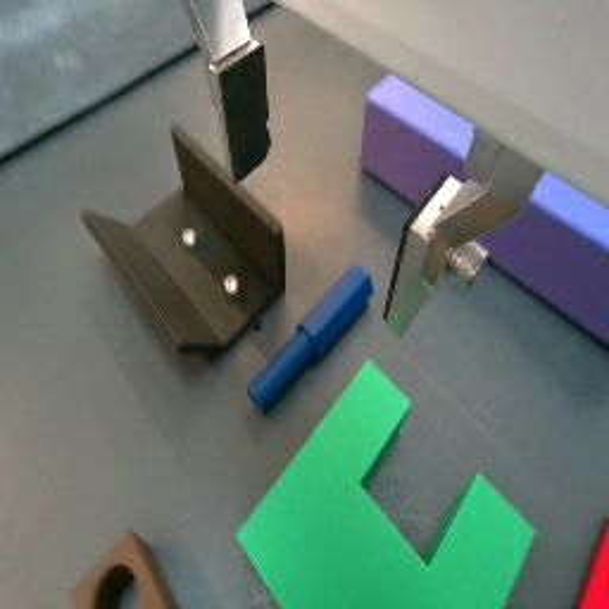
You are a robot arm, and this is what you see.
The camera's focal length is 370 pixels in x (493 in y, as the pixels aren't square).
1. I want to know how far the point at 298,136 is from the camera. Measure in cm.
35.6 cm
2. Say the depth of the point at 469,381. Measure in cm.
23.9 cm
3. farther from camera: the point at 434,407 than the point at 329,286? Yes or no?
no
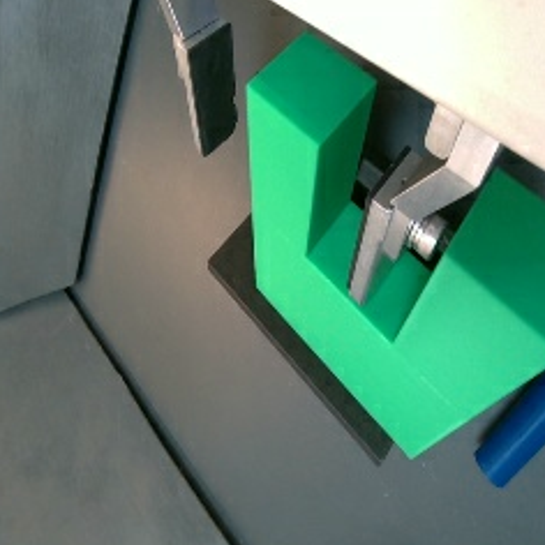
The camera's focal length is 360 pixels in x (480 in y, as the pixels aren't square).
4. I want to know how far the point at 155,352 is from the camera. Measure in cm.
29.8 cm
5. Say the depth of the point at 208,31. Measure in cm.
12.9 cm
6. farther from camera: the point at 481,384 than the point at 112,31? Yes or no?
no
